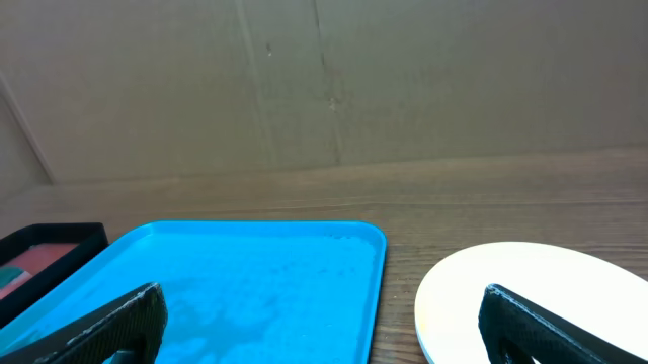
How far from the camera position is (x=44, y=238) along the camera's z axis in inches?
21.81

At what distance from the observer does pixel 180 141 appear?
733 mm

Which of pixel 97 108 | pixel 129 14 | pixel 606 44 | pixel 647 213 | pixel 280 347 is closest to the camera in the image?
pixel 280 347

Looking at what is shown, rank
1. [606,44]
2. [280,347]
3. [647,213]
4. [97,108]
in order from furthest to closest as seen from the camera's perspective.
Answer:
[97,108], [606,44], [647,213], [280,347]

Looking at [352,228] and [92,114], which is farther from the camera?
[92,114]

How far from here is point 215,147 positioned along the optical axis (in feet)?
2.350

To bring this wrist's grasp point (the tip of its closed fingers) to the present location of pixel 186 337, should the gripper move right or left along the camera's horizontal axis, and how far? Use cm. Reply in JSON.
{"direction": "left", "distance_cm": 13.4}

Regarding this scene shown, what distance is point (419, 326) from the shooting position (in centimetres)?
25.9

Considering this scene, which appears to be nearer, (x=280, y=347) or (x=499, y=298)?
(x=499, y=298)

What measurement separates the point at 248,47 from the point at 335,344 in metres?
0.524

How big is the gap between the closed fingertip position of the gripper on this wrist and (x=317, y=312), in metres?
0.249

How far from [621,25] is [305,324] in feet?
1.872

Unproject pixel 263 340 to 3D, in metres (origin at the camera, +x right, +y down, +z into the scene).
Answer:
(-0.054, 0.149, 0.305)

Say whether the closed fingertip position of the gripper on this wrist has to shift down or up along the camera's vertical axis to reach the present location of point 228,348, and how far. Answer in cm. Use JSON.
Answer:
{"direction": "down", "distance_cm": 12.2}

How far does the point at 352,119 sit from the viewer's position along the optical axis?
2.010 ft

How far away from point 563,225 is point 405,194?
0.202 metres

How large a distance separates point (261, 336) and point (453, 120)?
1.502ft

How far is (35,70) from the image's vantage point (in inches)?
29.67

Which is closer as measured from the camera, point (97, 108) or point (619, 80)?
point (619, 80)

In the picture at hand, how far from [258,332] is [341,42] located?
1.522ft

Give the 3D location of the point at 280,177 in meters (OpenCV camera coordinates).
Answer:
(-0.080, -0.007, 0.657)

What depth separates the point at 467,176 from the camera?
20.54 inches

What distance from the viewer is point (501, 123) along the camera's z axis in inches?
21.56

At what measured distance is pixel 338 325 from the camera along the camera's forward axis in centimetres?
30.5

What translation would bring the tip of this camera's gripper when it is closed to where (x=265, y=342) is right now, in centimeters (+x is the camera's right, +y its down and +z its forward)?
(-5.1, 11.5, 20.8)

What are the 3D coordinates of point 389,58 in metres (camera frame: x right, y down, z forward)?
(0.115, -0.206, 0.551)

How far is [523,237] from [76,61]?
35.57 inches
